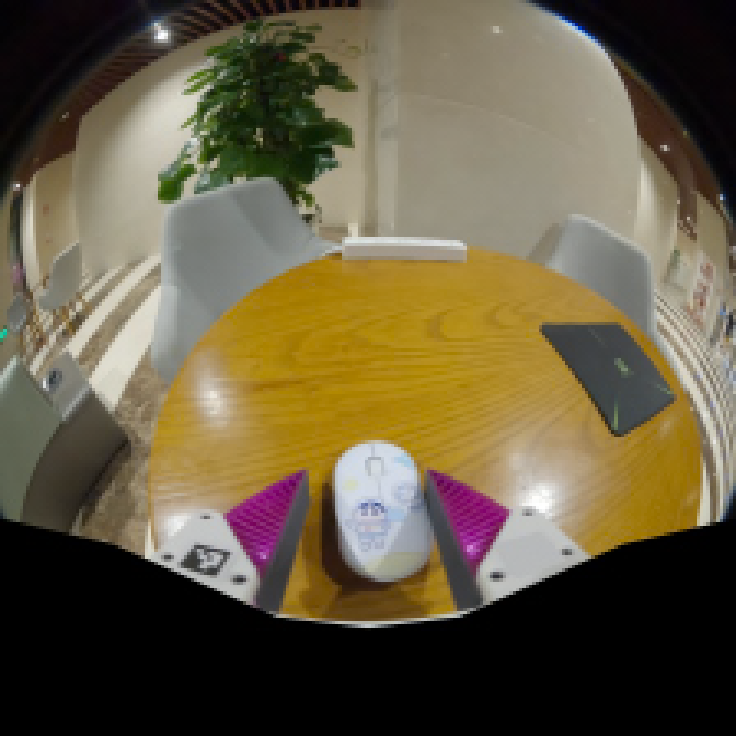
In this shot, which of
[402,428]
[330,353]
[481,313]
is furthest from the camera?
[481,313]

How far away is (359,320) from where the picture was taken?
13.81 inches

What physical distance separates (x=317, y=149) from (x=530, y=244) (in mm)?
1030

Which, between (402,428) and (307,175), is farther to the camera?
(307,175)

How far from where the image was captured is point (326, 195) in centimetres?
285.2

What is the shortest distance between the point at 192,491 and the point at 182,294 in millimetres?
768

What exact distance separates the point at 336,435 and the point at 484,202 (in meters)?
1.002

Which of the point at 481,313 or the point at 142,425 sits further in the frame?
the point at 142,425

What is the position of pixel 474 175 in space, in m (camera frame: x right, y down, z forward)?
(0.367, -0.660, 0.779)

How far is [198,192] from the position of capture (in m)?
0.906

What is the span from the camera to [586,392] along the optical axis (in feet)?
0.860

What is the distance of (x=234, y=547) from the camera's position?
0.077 meters

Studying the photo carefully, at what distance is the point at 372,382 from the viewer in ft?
0.902

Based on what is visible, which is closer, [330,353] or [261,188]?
[330,353]

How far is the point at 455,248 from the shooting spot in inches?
19.46

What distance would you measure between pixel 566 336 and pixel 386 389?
0.282 m

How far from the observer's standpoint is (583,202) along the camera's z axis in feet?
2.691

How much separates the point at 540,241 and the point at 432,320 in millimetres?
1005

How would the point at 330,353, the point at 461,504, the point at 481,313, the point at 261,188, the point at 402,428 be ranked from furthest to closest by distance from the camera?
1. the point at 261,188
2. the point at 481,313
3. the point at 330,353
4. the point at 402,428
5. the point at 461,504

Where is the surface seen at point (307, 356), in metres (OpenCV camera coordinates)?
(-0.065, -0.011, 0.301)

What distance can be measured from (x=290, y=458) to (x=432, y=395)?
13.7cm

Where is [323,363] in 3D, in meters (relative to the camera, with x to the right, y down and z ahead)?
(-0.046, -0.004, 0.294)

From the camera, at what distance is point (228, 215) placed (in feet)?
2.700
